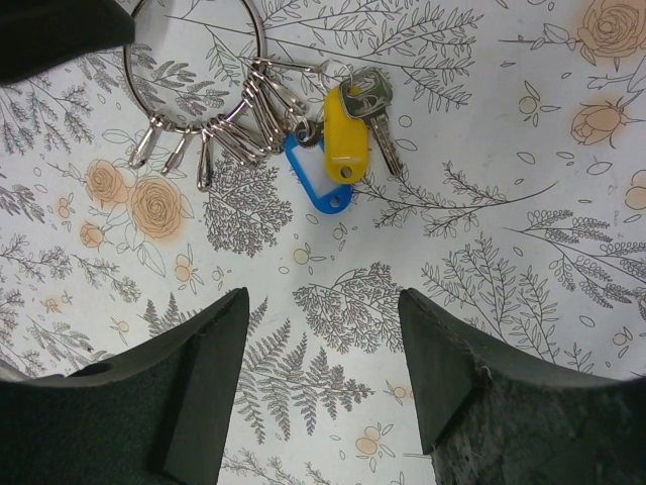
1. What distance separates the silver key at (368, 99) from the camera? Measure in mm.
194 mm.
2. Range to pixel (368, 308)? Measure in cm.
21.9 cm.
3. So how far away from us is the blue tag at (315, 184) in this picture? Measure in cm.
21.3 cm.
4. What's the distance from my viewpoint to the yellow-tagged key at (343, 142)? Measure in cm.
19.8 cm.
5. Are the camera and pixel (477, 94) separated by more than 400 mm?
No.
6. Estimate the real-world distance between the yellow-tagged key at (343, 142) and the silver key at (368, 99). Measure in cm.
2.4 cm.
